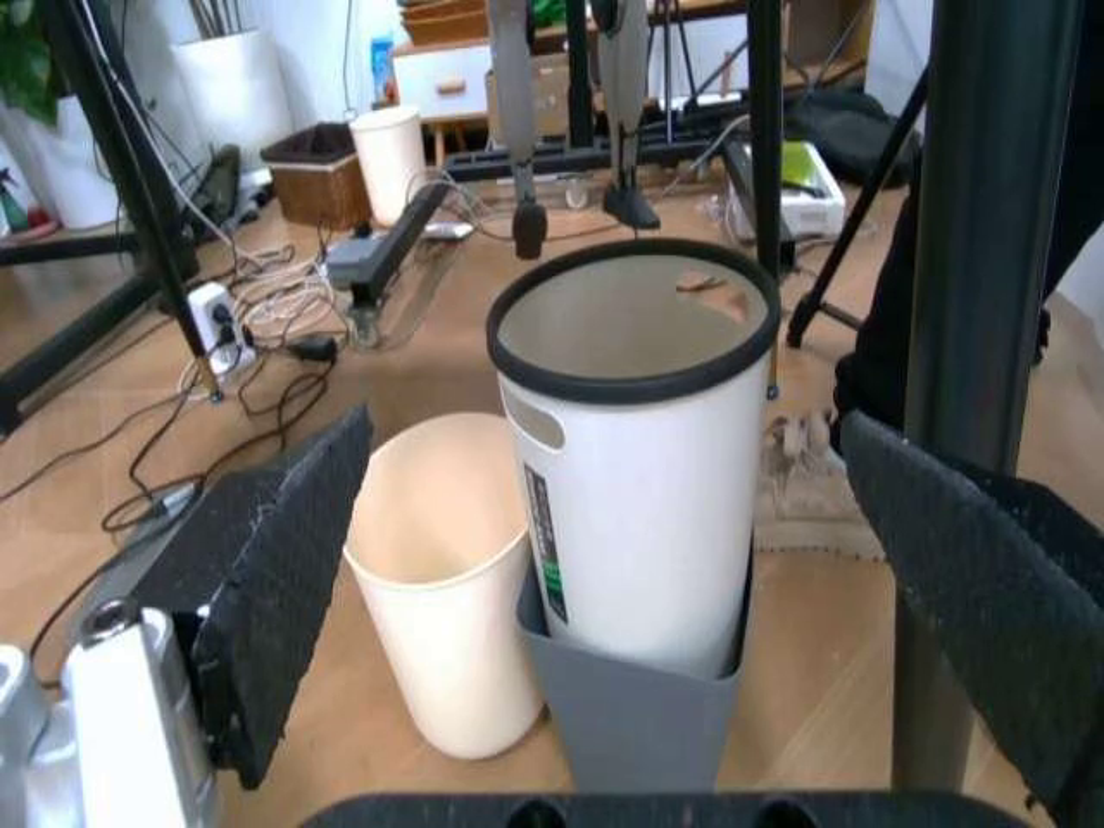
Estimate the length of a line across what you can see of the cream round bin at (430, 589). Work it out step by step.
Real span ≈ 15.8 cm
Edges: (364, 598), (522, 579)
Span in the image = √((522 − 364)² + (598 − 579)²) = 159 px
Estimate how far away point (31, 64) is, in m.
2.22
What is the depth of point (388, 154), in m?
1.87
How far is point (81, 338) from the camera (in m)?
1.54
